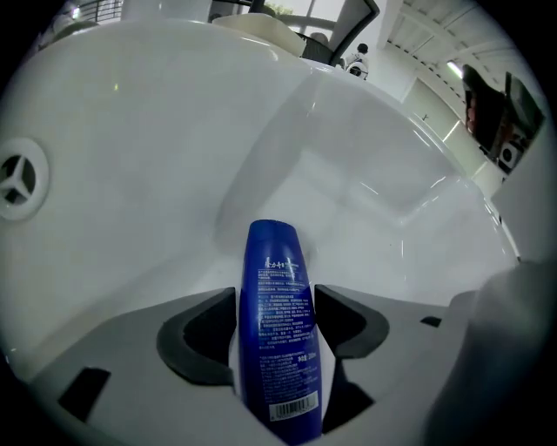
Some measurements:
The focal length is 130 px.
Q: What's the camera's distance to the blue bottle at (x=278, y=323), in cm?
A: 6.2 cm
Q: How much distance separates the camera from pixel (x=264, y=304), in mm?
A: 67 mm
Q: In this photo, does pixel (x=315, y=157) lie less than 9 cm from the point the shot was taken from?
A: no
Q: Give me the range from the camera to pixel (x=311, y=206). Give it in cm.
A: 16.1 cm
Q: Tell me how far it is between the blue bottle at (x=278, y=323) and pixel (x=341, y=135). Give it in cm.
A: 24.2 cm
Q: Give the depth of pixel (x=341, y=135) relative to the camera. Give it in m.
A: 0.170 m
